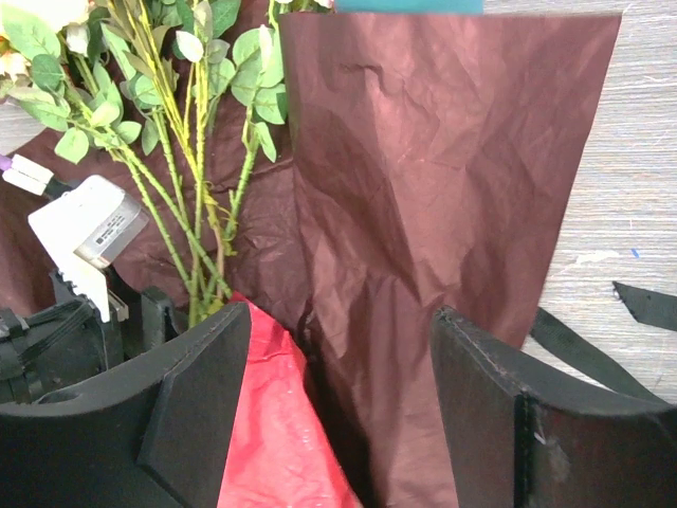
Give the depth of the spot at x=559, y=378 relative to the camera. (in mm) 85 millimeters
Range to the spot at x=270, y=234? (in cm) 40 centimeters
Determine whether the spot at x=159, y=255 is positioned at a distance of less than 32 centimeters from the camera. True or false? false
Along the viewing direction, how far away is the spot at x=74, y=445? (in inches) 2 inches
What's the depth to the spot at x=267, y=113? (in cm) 38 centimeters
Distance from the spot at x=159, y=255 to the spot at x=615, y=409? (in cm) 41 centimeters
